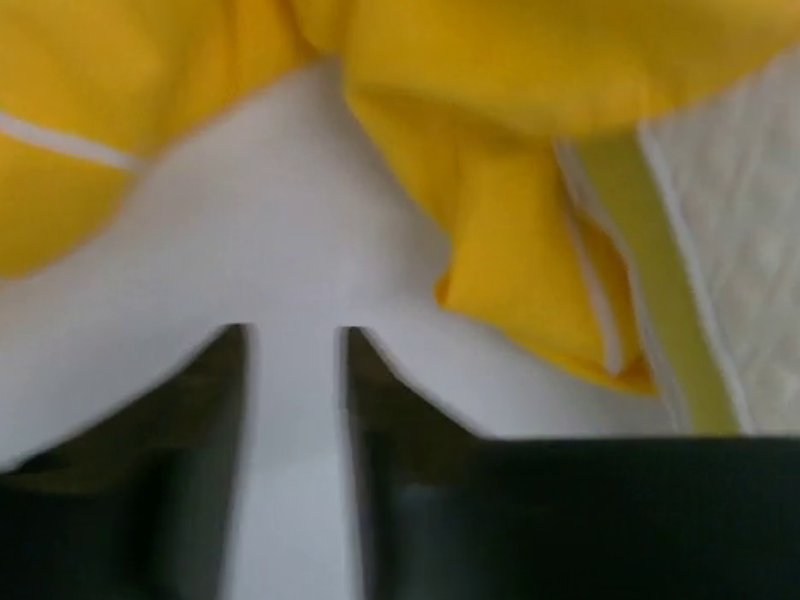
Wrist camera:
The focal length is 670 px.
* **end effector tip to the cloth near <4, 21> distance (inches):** 5
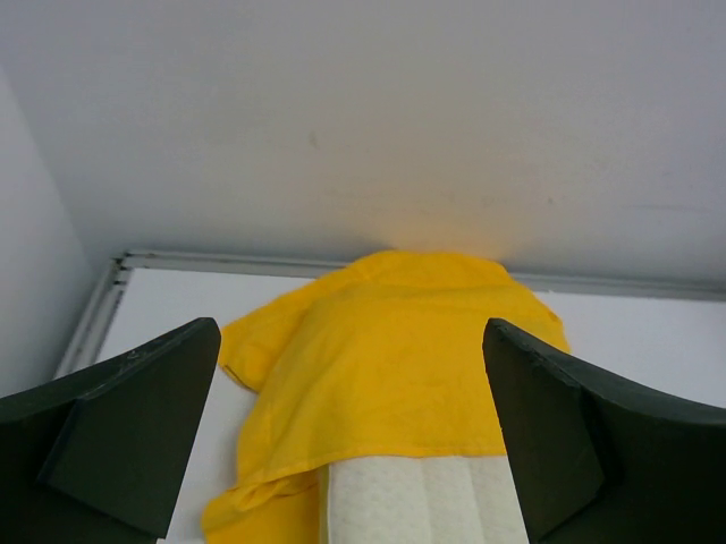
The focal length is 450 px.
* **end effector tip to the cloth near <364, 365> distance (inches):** 14
